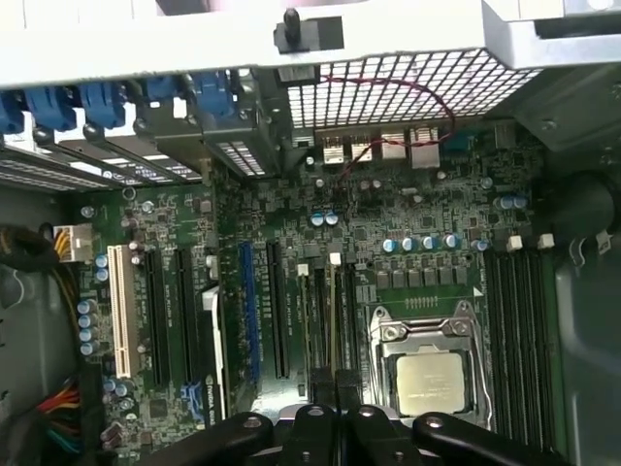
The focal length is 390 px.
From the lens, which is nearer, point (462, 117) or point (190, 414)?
point (462, 117)

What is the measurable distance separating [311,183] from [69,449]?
222 millimetres

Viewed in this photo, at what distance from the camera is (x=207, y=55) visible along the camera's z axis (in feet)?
0.356

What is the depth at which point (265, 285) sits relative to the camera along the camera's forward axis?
0.258 m

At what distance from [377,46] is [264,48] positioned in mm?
32

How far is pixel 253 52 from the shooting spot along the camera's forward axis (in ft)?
0.357

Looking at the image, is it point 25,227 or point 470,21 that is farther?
point 25,227

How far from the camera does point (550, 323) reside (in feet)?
0.835

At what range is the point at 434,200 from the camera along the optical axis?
25.8 cm

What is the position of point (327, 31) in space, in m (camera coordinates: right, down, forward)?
(0.005, -0.059, 0.109)

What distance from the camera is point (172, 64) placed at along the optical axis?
0.356ft

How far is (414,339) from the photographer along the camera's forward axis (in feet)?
0.825

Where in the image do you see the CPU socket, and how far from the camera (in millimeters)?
[427, 374], 249 millimeters

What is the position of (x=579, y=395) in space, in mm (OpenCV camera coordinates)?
(174, 101, 244)

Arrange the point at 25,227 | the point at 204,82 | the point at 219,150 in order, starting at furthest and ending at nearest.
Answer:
the point at 25,227
the point at 219,150
the point at 204,82

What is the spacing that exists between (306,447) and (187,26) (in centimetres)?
11.6

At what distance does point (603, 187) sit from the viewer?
8.20 inches

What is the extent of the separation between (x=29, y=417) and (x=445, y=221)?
27.0 cm
